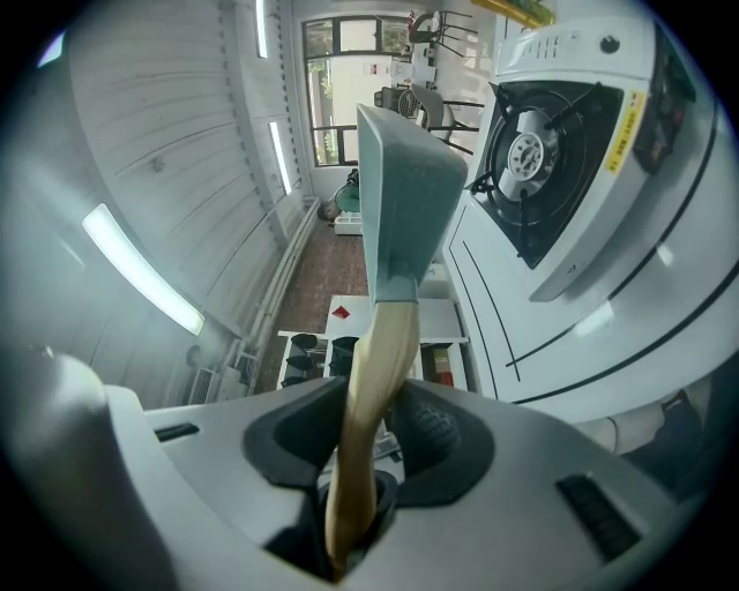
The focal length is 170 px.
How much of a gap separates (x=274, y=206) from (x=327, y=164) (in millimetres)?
1932

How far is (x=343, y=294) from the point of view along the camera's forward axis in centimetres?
264.0

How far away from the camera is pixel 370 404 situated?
0.077m

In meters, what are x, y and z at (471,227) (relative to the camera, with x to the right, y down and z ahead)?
(0.269, -0.172, 0.407)

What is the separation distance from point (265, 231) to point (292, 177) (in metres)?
1.567

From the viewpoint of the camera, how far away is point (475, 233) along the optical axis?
393 millimetres

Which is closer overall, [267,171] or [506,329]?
[506,329]

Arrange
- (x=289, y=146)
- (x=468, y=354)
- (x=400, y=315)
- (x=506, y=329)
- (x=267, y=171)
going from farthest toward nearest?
(x=289, y=146) > (x=267, y=171) > (x=468, y=354) > (x=506, y=329) > (x=400, y=315)

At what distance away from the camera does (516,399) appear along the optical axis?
220 millimetres

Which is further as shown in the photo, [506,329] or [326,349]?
[326,349]

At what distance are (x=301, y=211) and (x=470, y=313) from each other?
4.134 metres

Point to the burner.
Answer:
(525, 150)

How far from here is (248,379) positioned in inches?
66.67

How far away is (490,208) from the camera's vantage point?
0.737 feet

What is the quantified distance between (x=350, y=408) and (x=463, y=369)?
1775 mm

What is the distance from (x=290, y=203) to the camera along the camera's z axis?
3.082 meters

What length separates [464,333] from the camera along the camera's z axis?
1678 mm

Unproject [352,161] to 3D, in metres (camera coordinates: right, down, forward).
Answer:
(-0.384, -2.962, 3.354)
